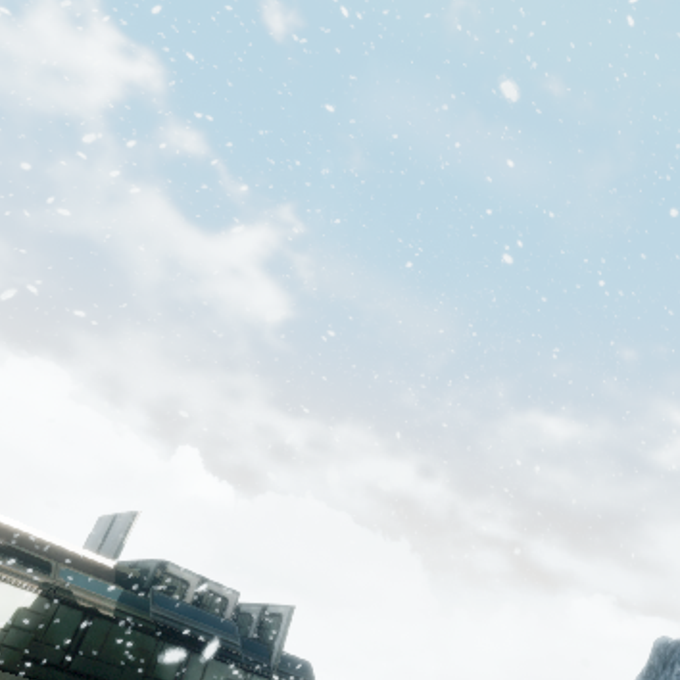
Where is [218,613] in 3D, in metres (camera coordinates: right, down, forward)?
(-4.11, 9.60, 25.52)

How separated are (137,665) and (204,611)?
2.58 m

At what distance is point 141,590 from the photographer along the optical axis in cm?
2429

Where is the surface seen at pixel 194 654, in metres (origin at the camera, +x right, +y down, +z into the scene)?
(-4.30, 9.63, 22.59)

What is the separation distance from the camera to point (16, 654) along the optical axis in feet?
63.7

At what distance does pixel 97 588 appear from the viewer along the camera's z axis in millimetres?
21859

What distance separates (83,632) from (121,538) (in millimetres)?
7330

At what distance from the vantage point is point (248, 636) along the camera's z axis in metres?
26.6

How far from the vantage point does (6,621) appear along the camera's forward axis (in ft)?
63.6

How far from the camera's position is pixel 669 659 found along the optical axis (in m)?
35.6

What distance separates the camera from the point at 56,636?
791 inches

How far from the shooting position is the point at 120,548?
2744 cm

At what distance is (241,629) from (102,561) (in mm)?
6400

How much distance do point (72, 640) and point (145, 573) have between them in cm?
459

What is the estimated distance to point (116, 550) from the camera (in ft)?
90.4

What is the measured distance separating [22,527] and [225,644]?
7.66 m

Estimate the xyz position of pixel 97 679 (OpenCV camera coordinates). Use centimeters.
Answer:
(-660, 924, 2060)
